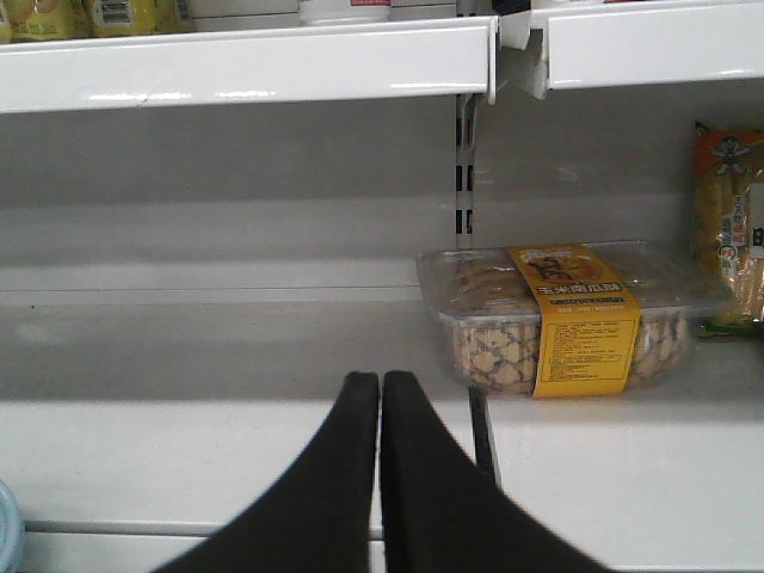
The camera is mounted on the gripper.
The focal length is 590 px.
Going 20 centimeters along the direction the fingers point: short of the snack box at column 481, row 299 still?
Yes
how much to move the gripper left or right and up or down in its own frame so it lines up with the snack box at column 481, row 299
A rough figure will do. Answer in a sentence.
It's 8 centimeters to the right and 13 centimeters down in the gripper's frame.
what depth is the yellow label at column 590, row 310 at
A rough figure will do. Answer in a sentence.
The yellow label at column 590, row 310 appears at a camera distance of 45 centimeters.
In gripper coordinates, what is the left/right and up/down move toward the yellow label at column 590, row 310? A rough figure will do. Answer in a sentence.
It's 16 centimeters to the right and 12 centimeters down in the gripper's frame.
